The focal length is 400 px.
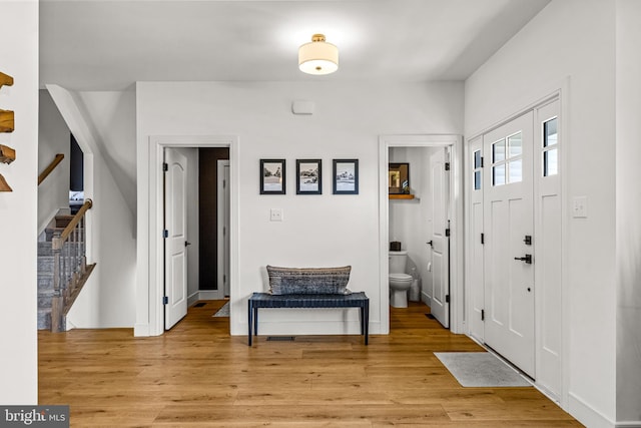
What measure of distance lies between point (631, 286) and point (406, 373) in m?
1.57

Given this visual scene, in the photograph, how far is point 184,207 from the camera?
15.6 ft

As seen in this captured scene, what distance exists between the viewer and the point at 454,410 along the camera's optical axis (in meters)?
2.40

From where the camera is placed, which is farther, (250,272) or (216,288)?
(216,288)

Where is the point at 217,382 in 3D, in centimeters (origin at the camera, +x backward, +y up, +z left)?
(-284, -119, 72)

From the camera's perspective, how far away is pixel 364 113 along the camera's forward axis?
13.1 feet

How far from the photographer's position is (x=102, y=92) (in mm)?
4176

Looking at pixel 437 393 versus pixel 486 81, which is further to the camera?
pixel 486 81

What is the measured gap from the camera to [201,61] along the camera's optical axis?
3457mm

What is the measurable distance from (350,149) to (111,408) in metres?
2.86

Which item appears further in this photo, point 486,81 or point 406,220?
point 406,220

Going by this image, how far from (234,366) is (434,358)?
160 centimetres

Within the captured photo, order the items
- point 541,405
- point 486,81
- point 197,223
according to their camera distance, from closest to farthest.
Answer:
point 541,405, point 486,81, point 197,223

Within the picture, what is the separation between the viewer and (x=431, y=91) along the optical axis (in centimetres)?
400

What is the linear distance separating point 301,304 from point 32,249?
2.27 metres

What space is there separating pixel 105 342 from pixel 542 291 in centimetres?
375

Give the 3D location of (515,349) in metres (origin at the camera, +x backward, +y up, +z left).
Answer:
(-3.04, -1.02, -1.47)

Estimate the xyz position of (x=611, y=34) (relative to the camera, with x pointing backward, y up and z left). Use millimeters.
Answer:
(-2002, 891, -1446)

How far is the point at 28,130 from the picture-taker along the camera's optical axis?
1763mm

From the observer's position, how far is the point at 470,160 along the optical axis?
3893 millimetres

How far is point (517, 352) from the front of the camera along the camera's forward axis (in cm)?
301

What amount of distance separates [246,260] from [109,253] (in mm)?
1791

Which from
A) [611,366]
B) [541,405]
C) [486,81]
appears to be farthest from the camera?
[486,81]
